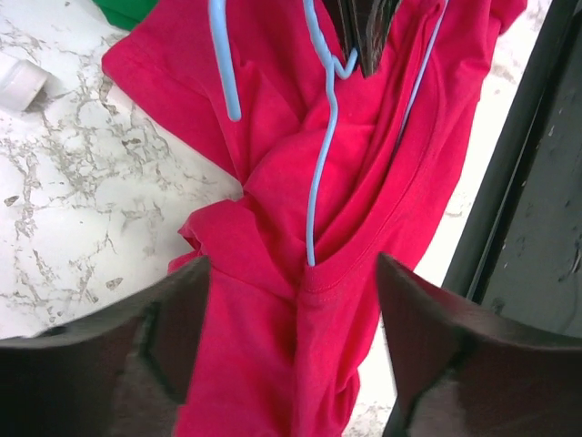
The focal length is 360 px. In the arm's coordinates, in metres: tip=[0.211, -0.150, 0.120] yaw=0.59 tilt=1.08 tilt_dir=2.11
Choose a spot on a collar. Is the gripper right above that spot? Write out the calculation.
Collar: pixel (355, 250)
Spot straight below the gripper: (282, 272)
Offset right in the image: about 0.047 m
Offset up in the image: about 0.014 m
Image right, in the arm's axes = (cos(yaw), sin(yaw)) = (cos(0.59), sin(0.59)) = (0.831, 0.556)
Image up, in the arm's axes = (-sin(yaw), cos(yaw)) = (-0.556, 0.831)
Move = offset right * image right + offset up * image up = 0.047 * (0.831, 0.556) + 0.014 * (-0.556, 0.831) = (0.031, 0.038) m
Goal = tip + move = (0.211, -0.150) + (0.031, 0.038) = (0.242, -0.112) m
Length of the move = sqrt(0.031^2 + 0.038^2) = 0.049 m
Lined up (within 0.02 m)? 0.049 >= 0.02, so no
